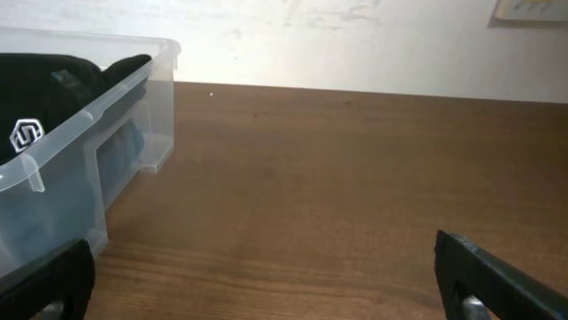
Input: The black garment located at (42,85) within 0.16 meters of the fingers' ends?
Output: No.
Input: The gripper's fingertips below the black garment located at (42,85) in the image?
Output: Yes.
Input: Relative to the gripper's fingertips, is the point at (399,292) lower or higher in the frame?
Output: Lower.
